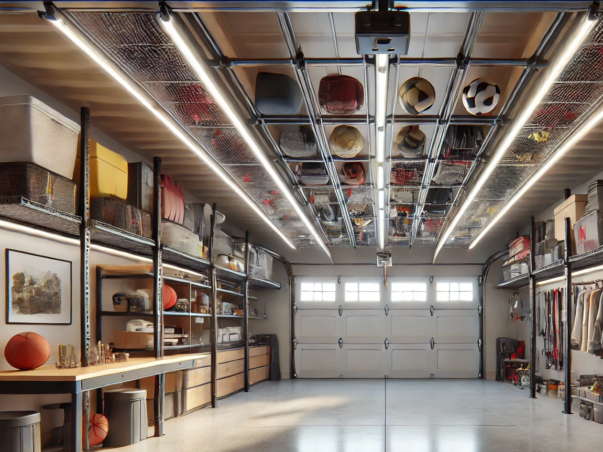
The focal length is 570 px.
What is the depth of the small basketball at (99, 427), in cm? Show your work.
Endpoints: (100, 413), (97, 445)
Real span ≈ 33.7 cm
Span in the image = √((100 - 97)² + (445 - 413)²) = 32 px
Depth = focal length × real span / span in the image = 570 × 33.7 / 32 = 600.3 cm
